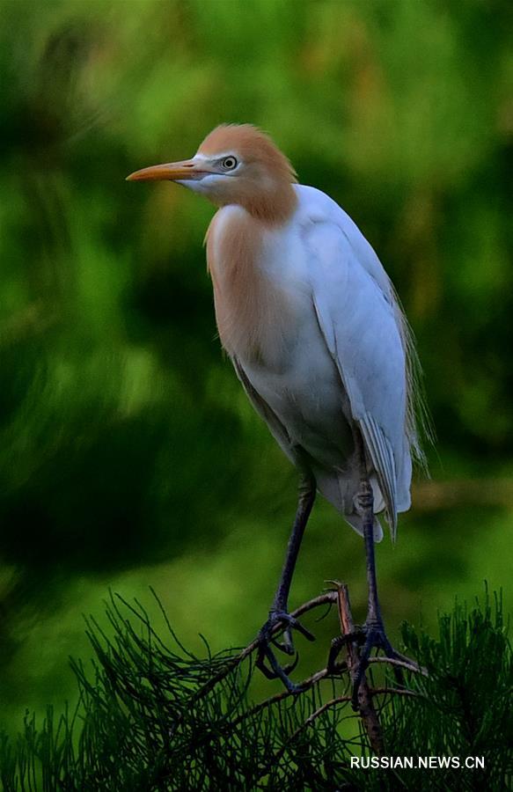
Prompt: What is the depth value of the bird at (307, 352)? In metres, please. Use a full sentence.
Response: The range from the camera to the bird at (307, 352) is 1.43 meters.

